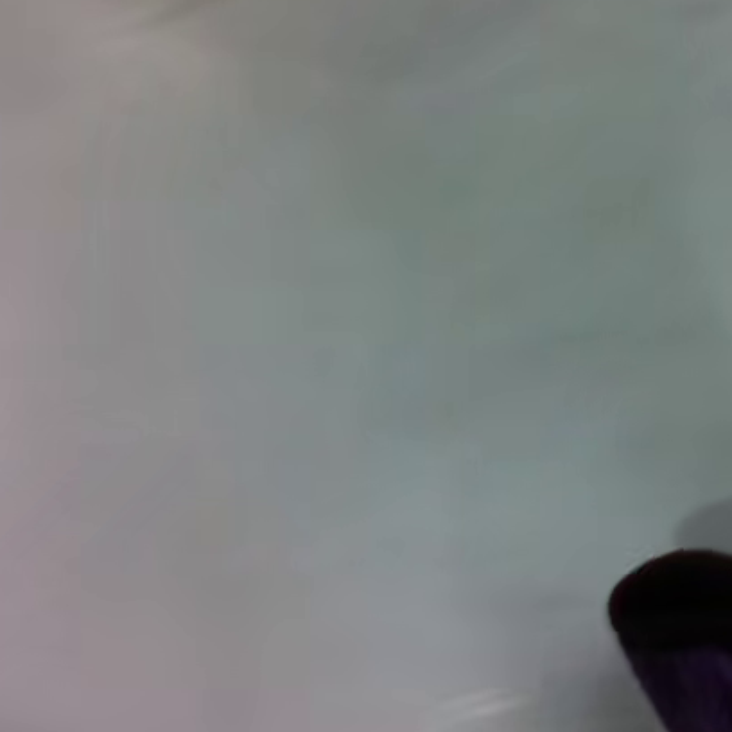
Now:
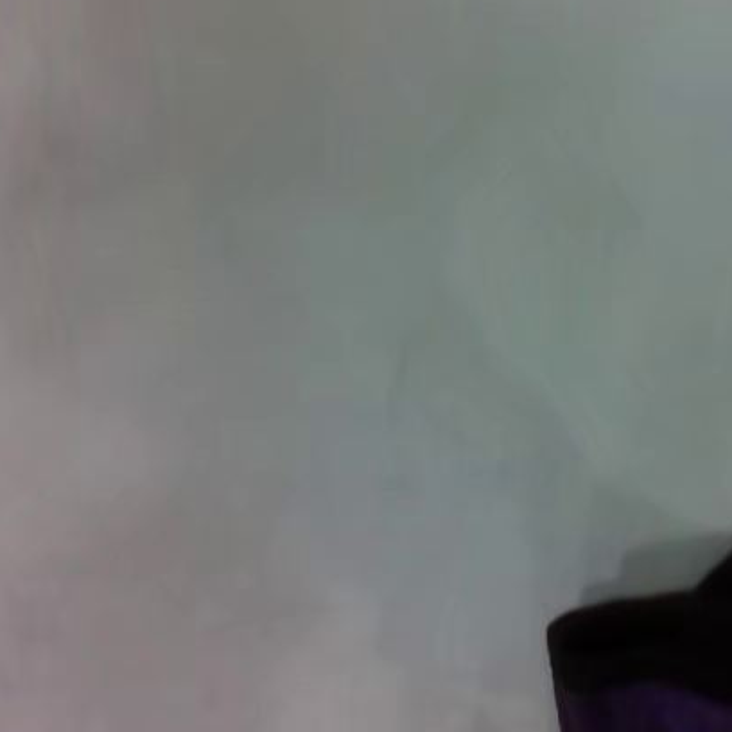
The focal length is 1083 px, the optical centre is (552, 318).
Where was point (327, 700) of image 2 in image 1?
out of view
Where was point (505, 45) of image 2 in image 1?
out of view
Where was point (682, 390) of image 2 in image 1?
out of view
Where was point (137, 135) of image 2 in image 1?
out of view
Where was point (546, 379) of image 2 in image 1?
out of view
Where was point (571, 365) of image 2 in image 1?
out of view
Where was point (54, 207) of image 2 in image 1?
out of view
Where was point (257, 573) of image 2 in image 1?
out of view
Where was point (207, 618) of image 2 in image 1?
out of view
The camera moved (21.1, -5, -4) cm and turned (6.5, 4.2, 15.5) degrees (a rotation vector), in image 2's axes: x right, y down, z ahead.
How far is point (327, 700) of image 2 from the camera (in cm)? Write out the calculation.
Match in image 1: out of view, so can't triangulate
Depth ≈ 28.5 cm
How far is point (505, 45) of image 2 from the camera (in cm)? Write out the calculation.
Match in image 1: out of view, so can't triangulate
Depth ≈ 26.7 cm
